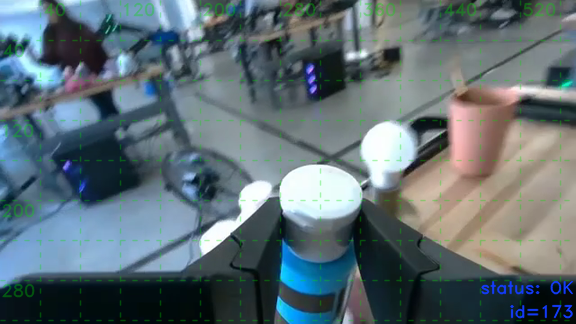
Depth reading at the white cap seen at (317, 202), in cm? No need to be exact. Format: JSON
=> {"result_cm": 9}
